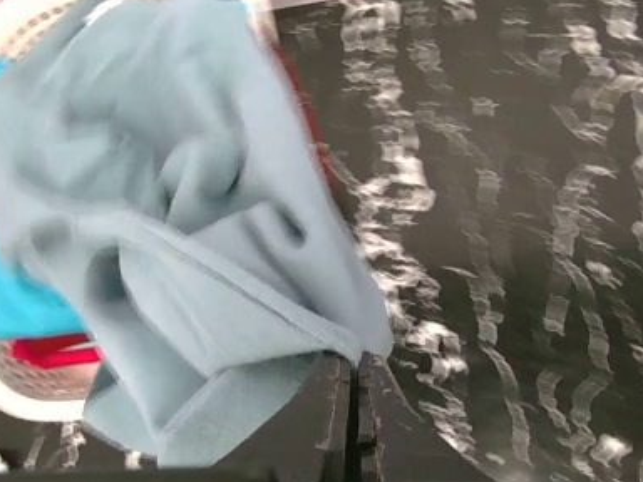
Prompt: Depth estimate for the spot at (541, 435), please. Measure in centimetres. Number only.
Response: 44.5

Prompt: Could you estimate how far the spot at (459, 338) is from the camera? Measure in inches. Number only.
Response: 18.9

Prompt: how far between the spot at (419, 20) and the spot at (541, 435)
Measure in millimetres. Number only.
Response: 362

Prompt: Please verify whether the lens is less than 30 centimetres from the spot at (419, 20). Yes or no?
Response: no

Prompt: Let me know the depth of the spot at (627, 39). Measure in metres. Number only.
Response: 0.534

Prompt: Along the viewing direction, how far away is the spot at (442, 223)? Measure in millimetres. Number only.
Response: 512

